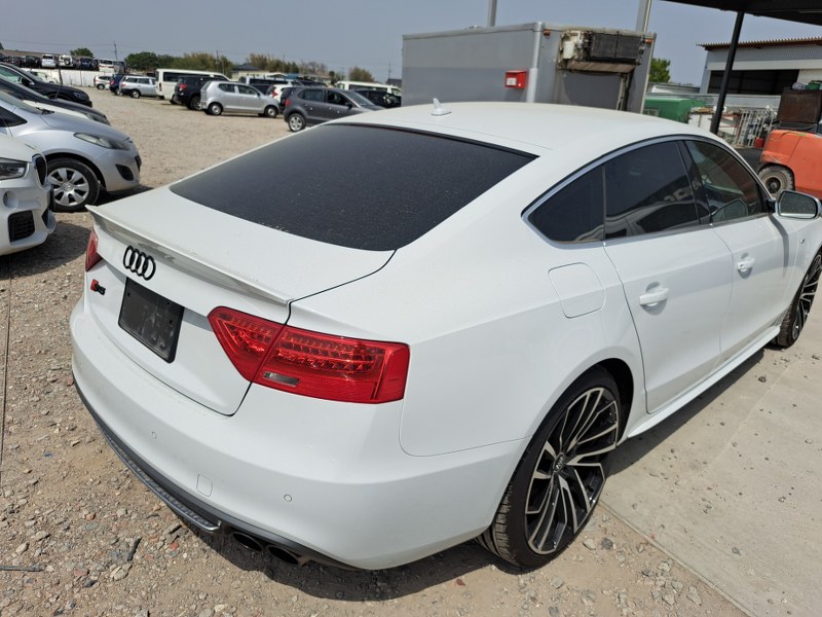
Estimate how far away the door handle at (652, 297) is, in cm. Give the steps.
Edges: (639, 304), (669, 290)
True size ≈ 10.0 cm
Size in pixels = √((669 − 639)² + (304 − 290)²) = 33 px
Focal length ≈ 570 px
Distance = focal length × true size / size in pixels = 570 × 10.0 / 33 = 172.7 cm
